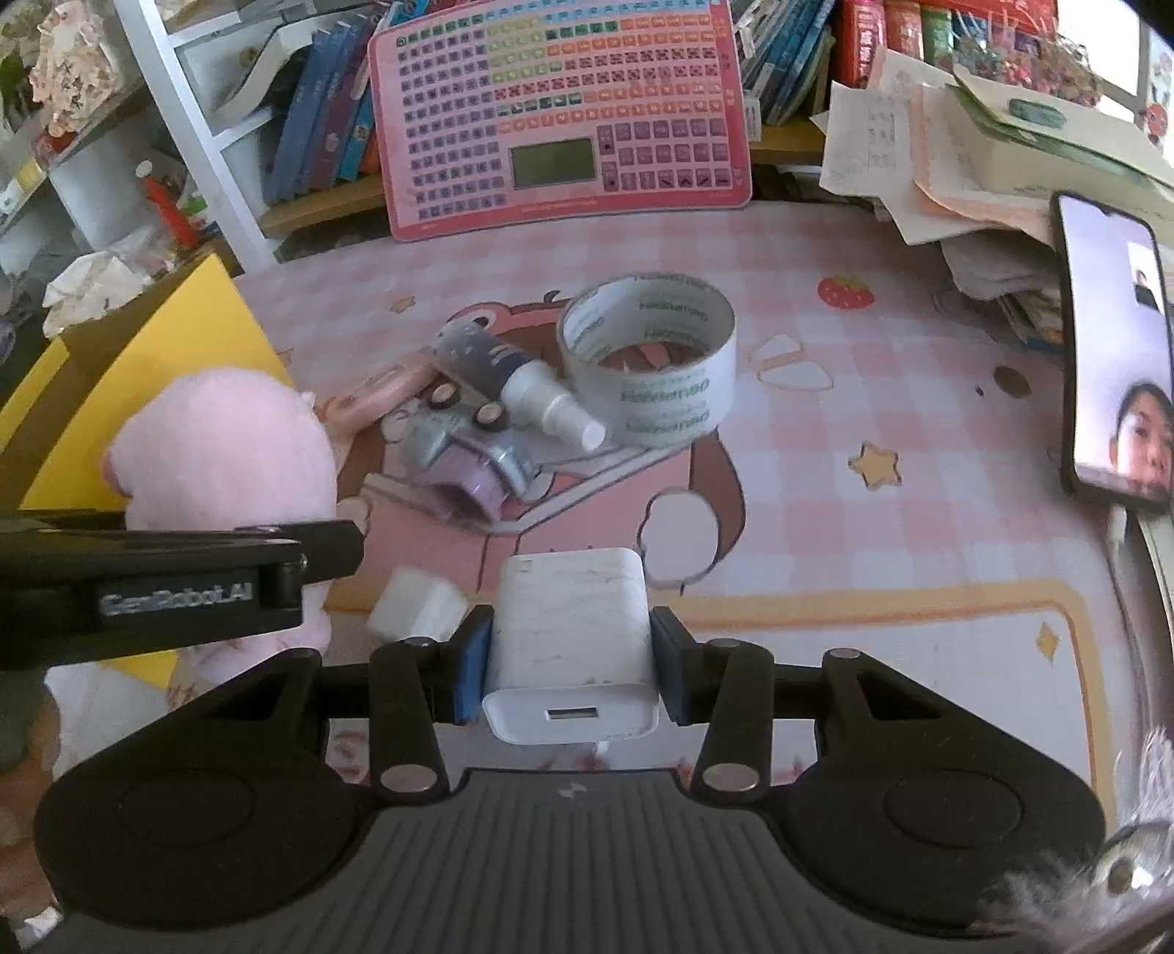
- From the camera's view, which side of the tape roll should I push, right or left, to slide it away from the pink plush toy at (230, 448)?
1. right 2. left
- 2
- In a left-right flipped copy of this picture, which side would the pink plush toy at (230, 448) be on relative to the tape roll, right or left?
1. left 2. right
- 2
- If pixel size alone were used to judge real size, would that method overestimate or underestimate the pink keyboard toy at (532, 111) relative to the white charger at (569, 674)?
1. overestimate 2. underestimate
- 2
